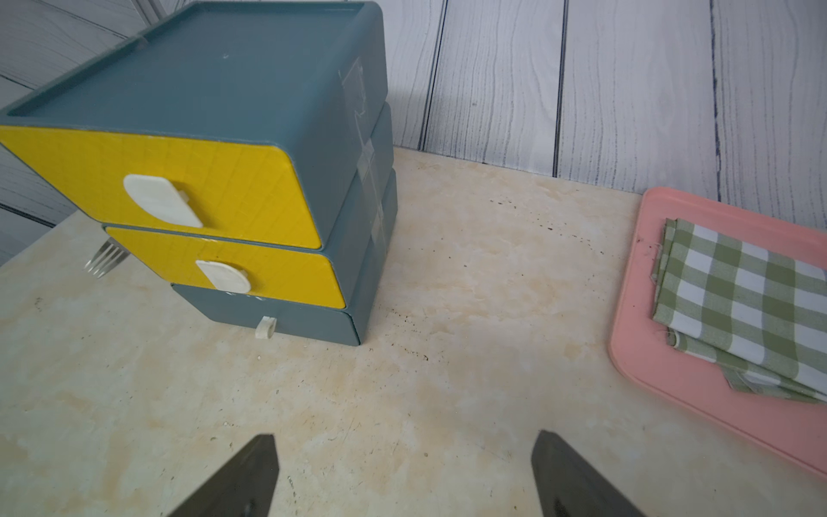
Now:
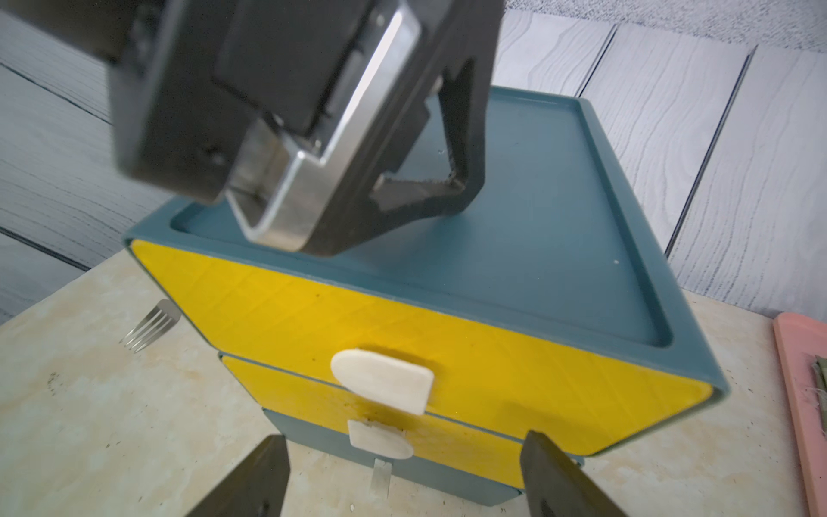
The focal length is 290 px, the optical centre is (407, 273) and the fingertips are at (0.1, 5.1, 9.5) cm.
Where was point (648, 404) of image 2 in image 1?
[279, 177]
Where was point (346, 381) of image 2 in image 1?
[149, 210]
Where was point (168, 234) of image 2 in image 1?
[6, 118]
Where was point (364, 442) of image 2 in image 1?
[219, 281]
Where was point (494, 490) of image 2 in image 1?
[336, 320]
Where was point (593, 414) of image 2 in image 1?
[277, 199]
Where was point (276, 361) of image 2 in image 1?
[130, 219]
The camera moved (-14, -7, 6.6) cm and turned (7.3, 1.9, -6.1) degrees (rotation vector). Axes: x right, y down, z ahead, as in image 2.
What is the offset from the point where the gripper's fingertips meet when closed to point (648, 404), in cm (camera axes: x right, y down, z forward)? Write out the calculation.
Same point in image 1: (279, 177)
Lens distortion: small
Without the rotation = (279, 177) rotated by (-7.3, -1.9, 6.1) degrees = (281, 202)
Disparity in x = 281 - 648 = -367 px
Pixels from centre = 281 - 407 = -126 px
Depth = (focal length * move right - pixels from centre * move ahead) / disparity = (290 * (-14) - (-126) * 6.6) / (-367) = (-4060 - (-831.6)) / (-367) = -3228.4 / (-367) = 8.8 cm
Right of the camera ≈ 7.3 cm
Down from the camera ≈ 3.7 cm
Offset = (right, down, depth) - fingertips = (7.3, 3.7, 8.8) - (0.1, 5.1, 9.5) = (7.2, -1.4, -0.7) cm
Between the fingers? no
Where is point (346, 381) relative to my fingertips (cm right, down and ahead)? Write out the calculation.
Same point in image 1: (149, 210)
Lens distortion: small
Without the rotation = (149, 210) rotated by (-7.3, -1.9, 6.1) degrees = (145, 219)
Disparity in x = 145 - 346 = -201 px
Pixels from centre = 145 - 407 = -262 px
Depth = (focal length * move right - pixels from centre * move ahead) / disparity = (290 * (-14) - (-262) * 6.6) / (-201) = (-4060 - (-1729.2)) / (-201) = -2330.8 / (-201) = 11.6 cm
Right of the camera ≈ -2.5 cm
Down from the camera ≈ 4.0 cm
Offset = (right, down, depth) - fingertips = (-2.5, 4.0, 11.6) - (0.1, 5.1, 9.5) = (-2.6, -1.1, 2.1) cm
Between the fingers? no
